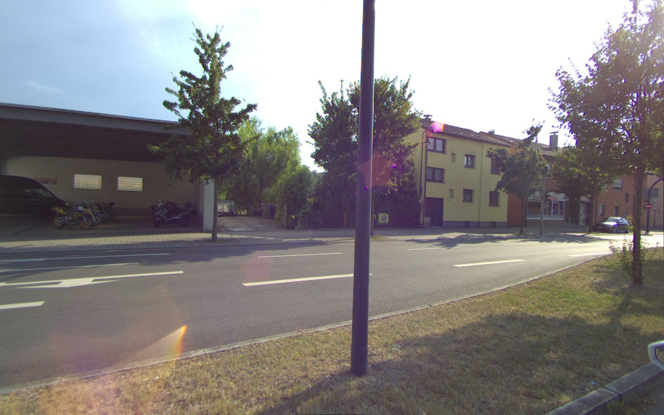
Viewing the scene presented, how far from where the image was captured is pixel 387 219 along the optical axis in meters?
24.4

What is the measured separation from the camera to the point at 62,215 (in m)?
16.5

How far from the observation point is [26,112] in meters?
13.7

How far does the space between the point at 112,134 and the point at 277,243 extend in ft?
39.9

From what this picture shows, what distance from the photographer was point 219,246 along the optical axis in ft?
39.2

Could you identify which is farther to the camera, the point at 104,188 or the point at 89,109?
the point at 104,188

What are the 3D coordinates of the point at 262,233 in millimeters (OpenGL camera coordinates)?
(-3541, -1099, -16687)

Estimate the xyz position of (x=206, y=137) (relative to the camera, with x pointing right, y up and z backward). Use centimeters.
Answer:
(-540, 293, -1442)

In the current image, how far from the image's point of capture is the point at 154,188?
3307 centimetres

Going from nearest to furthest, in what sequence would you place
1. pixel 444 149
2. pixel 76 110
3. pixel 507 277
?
pixel 507 277
pixel 76 110
pixel 444 149

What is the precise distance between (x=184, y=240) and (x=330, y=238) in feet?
20.2

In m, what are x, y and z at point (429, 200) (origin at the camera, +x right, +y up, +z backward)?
(7.36, 0.73, -26.40)

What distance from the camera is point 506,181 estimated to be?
79.3 feet

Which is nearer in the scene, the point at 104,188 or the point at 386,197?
the point at 386,197

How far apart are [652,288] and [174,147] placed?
14516 mm

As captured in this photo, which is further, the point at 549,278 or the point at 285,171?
the point at 285,171

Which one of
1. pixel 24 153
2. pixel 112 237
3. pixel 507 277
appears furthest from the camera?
pixel 24 153

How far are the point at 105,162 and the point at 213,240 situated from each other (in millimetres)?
24648

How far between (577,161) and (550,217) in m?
32.5

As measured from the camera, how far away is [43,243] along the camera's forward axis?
11336mm

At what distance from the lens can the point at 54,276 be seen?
21.9 feet

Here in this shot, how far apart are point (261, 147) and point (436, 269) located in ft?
72.5

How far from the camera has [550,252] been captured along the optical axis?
1236 cm
